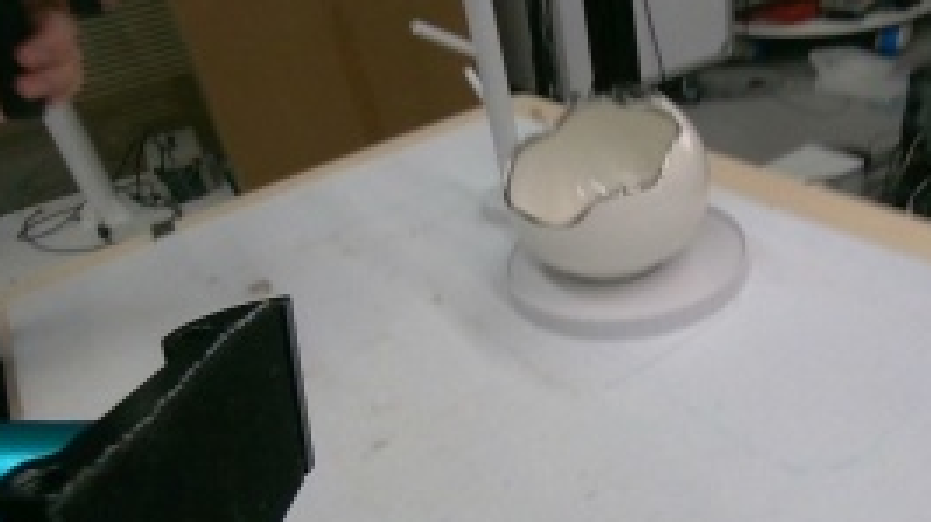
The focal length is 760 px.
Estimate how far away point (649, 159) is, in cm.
51.0
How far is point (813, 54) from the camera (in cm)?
285.0
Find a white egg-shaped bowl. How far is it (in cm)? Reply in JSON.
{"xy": [607, 225], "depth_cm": 44.5}
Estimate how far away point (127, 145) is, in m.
2.301
